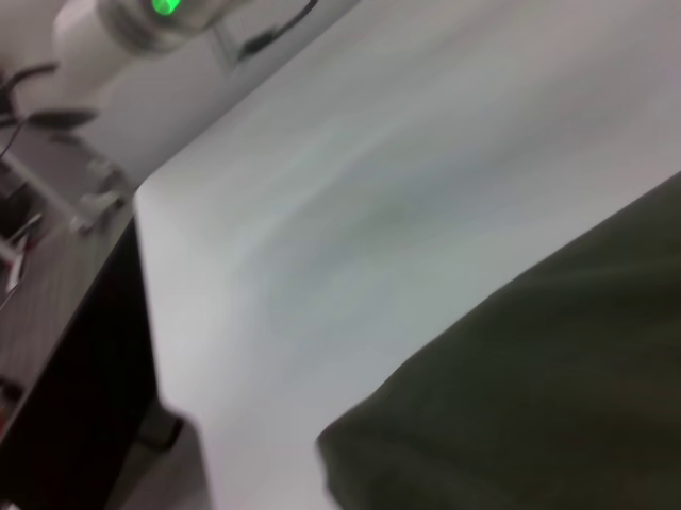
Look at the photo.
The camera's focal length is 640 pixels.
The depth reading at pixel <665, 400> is 20.8 centimetres.
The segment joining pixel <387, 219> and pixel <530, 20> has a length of 20.9 centimetres.
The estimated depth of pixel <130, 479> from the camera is 73.4 centimetres.
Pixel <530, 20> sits 50.3 centimetres from the camera.
